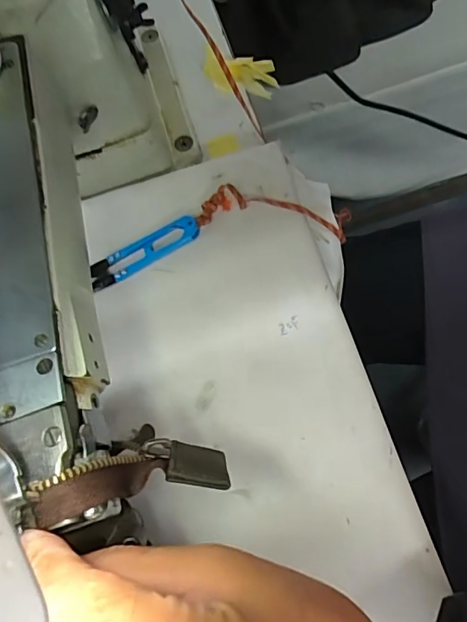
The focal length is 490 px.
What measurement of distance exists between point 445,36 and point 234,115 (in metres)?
0.42

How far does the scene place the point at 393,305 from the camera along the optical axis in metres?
0.50

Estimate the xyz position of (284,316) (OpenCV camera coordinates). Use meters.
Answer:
(0.037, 0.004, 0.330)

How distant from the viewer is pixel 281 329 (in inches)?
12.90

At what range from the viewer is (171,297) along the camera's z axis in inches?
13.90

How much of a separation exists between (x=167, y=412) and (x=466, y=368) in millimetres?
286

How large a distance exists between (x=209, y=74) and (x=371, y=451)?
349mm

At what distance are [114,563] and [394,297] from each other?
39.7 cm

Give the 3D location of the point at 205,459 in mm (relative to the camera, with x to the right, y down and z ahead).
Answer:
(-11, 69, 231)

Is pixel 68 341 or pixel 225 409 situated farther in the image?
pixel 225 409

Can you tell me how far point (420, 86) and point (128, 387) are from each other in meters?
0.57

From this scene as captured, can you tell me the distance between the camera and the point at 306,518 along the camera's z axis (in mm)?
290

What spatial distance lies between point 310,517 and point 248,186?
0.760 ft

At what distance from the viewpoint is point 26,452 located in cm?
19.3

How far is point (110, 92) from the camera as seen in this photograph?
319 mm

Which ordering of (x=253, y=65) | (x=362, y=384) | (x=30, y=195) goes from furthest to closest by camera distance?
(x=253, y=65), (x=362, y=384), (x=30, y=195)

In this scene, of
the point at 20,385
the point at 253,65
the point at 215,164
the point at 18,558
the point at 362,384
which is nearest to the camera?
the point at 18,558

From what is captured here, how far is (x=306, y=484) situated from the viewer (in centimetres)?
29.6

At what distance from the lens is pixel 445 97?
0.67 metres

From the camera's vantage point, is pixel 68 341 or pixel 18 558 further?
pixel 68 341

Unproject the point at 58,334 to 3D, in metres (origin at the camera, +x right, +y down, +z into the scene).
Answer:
(-0.069, 0.010, 0.213)

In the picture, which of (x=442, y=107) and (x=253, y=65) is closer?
(x=253, y=65)

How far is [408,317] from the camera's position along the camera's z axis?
1.635ft
